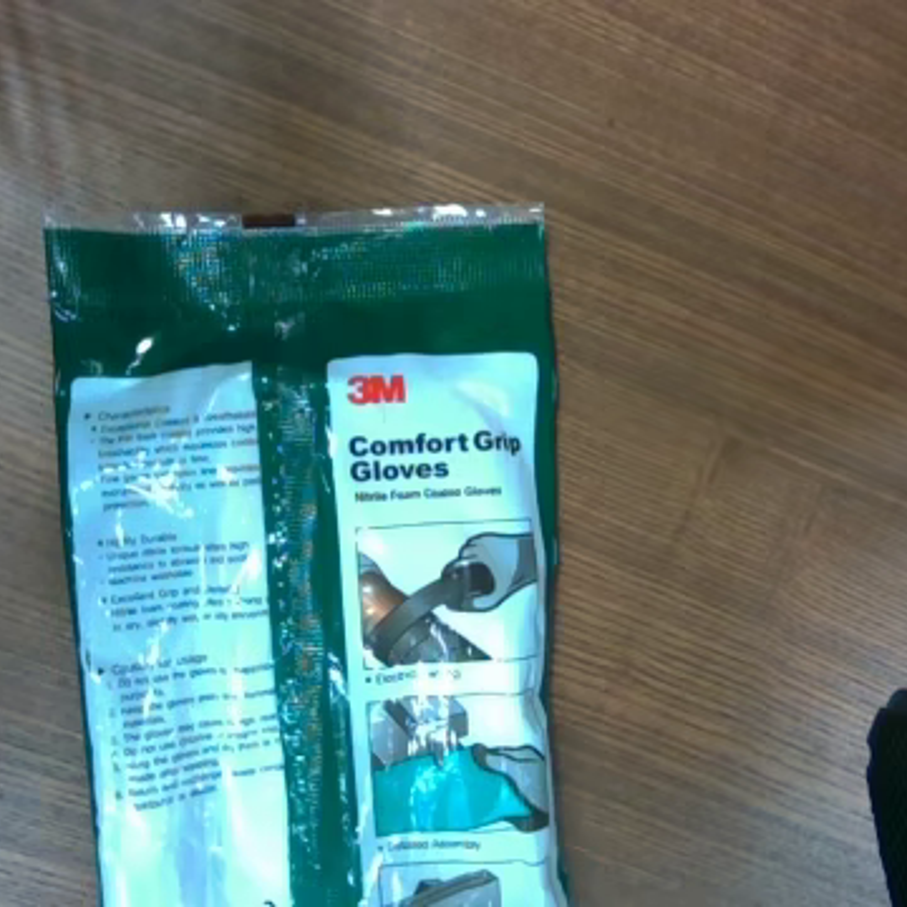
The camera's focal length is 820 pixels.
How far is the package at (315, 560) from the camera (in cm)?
22.8
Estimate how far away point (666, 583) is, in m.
0.25
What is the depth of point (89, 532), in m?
0.22
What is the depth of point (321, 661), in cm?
22.3
